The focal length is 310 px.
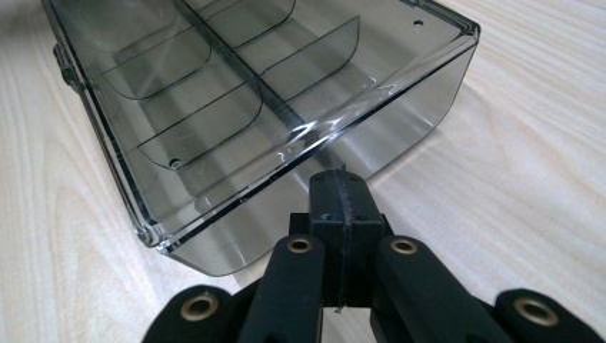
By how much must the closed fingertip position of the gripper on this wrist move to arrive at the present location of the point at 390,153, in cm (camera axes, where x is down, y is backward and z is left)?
(-1.4, -1.6, -2.8)

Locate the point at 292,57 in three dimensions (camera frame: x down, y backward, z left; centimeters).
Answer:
(-6.6, -18.0, 0.6)

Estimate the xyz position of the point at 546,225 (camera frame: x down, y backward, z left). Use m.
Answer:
(0.020, -0.116, -0.092)

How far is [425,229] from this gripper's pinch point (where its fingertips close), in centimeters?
4.4

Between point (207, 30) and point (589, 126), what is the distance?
21.3cm

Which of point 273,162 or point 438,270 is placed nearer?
point 438,270

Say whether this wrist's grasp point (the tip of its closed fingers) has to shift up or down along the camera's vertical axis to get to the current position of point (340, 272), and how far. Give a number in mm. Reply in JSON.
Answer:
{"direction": "down", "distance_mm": 17}

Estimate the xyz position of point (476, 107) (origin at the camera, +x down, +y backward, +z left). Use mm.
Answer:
(-30, -147, -83)

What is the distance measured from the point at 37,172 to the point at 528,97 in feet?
0.835

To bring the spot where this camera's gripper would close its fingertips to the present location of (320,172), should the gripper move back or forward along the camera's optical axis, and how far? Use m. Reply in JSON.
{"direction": "back", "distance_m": 0.020}

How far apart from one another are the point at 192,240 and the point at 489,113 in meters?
0.140

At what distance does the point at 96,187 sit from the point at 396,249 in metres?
0.153

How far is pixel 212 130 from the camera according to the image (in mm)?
157

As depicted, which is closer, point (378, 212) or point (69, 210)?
point (378, 212)

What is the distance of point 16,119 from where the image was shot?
0.635 ft

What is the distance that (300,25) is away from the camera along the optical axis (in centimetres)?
19.7

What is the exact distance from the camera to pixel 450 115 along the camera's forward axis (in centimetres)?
14.7

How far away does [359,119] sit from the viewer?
87mm

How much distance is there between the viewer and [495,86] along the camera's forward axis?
152 mm

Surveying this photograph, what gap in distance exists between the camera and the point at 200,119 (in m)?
0.163

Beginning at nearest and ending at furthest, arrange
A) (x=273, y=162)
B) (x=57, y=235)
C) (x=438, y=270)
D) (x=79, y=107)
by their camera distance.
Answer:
(x=438, y=270) → (x=273, y=162) → (x=57, y=235) → (x=79, y=107)

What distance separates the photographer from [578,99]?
0.141m

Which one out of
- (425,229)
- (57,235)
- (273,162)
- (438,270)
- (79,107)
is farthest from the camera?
(79,107)

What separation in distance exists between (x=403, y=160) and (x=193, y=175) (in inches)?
3.68

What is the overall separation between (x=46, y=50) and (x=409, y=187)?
27.3cm

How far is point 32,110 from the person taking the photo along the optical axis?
7.70 inches

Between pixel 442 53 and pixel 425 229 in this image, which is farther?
pixel 425 229
